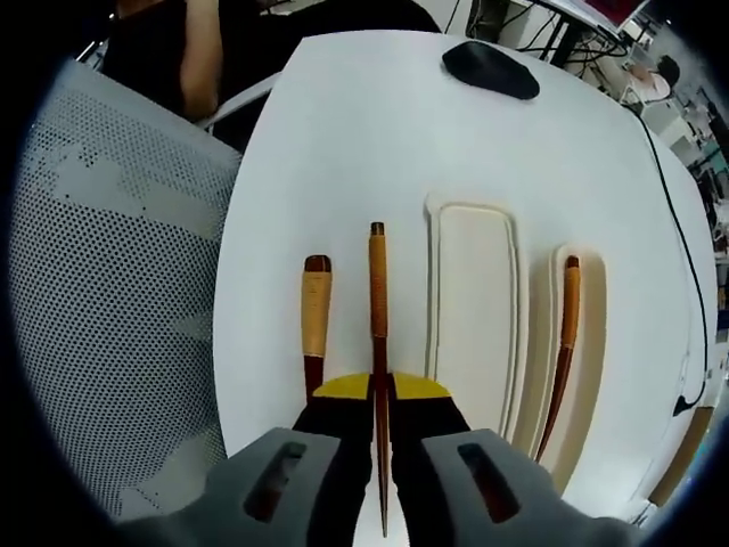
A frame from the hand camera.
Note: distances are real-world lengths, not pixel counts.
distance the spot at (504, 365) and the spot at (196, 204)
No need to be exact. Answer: My estimate is 228 millimeters.
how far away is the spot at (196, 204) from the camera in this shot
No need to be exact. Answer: About 132 millimeters.
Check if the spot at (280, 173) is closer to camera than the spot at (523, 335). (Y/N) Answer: N
